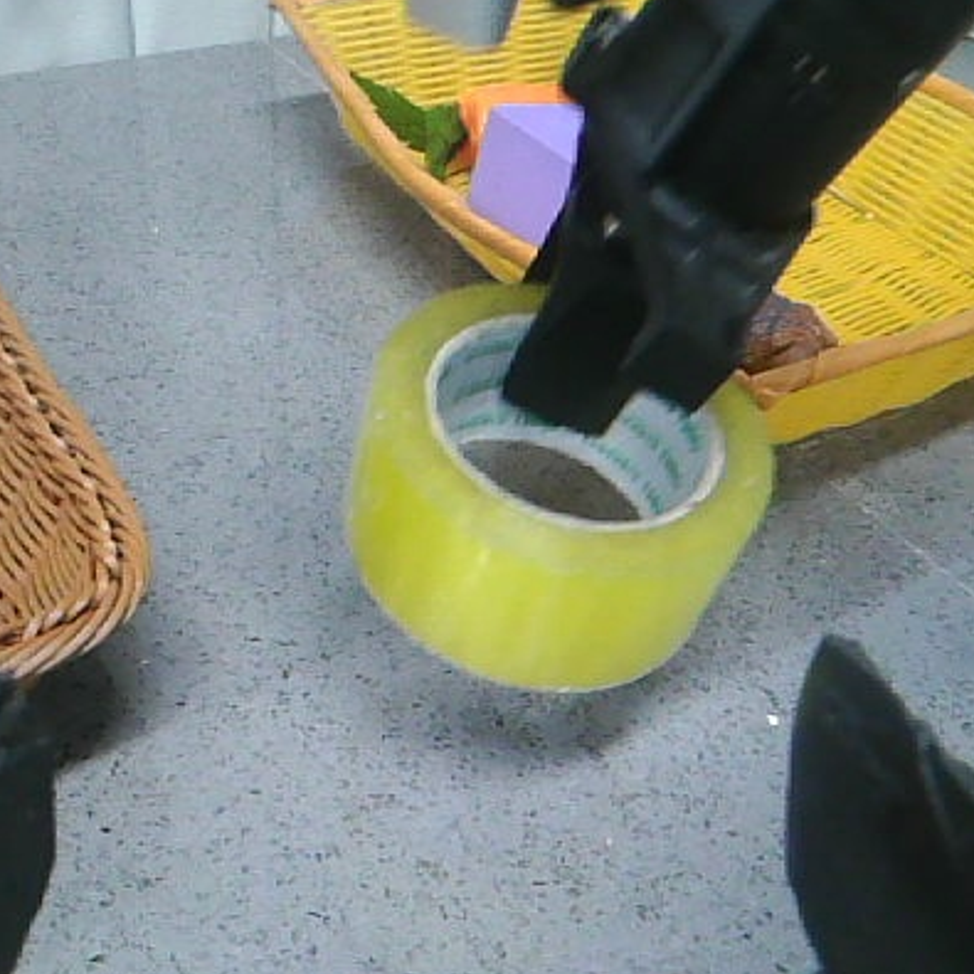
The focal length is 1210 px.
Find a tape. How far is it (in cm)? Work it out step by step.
Position in the image: (546, 556)
Endpoints: (366, 412), (718, 584)
Span in the image = sqrt((718 - 366)^2 + (584 - 412)^2) = 392 px
Actual span ≈ 9.8 cm
Distance = focal length * actual span / span in the image = 1210 * 9.8 / 392 = 30.2 cm
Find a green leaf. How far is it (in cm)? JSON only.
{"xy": [442, 124], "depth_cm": 58.9}
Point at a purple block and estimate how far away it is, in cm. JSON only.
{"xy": [531, 139], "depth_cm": 52.3}
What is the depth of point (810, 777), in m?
0.10
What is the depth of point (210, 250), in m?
0.57
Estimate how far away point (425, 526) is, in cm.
29.2
